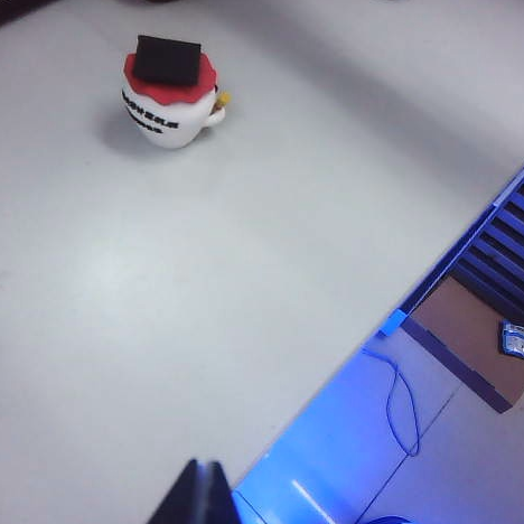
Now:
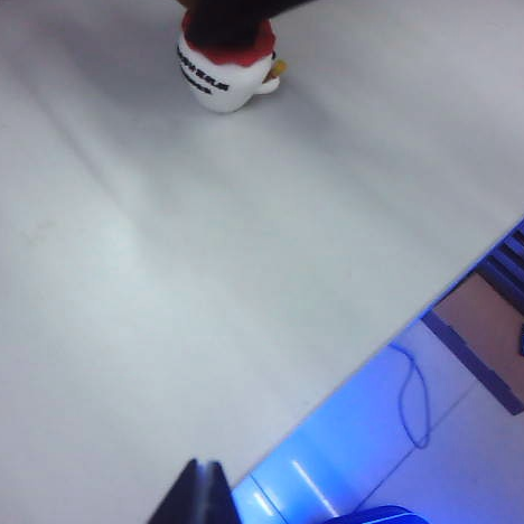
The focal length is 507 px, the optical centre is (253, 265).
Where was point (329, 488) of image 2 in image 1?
[328, 504]
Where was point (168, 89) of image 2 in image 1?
[119, 129]
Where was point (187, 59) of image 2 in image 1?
[134, 103]
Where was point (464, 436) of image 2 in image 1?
[453, 439]
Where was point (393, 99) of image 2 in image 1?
[340, 121]
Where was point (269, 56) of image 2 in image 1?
[212, 90]
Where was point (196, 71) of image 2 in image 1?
[144, 113]
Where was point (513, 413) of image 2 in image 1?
[499, 411]
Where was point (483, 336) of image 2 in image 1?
[462, 338]
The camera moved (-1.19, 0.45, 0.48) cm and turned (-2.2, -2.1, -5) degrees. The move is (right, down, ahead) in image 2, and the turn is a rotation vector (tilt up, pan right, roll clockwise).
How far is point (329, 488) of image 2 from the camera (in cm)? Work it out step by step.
In image 1: (328, 504)
Lens distortion: small
With the camera's turn undone = (328, 504) rotated by (2.2, 2.1, 5) degrees = (326, 488)
Disparity in x = 326 - 329 = -3 px, too small to triangulate
Estimated depth ~ 96.3 cm
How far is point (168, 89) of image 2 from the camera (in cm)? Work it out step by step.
In image 1: (119, 129)
Lens distortion: small
With the camera's turn undone = (119, 129) rotated by (2.2, 2.1, 5) degrees = (150, 99)
Disparity in x = 150 - 168 = -18 px
Pixels from centre = 150 - 253 = -103 px
Depth = (focal length * move right - pixels from centre * move ahead) / disparity = (507 * (-1.19) - (-103) * 0.48) / (-18) = (-603.33 - (-49.44)) / (-18) = -553.89 / (-18) = 30.8 cm
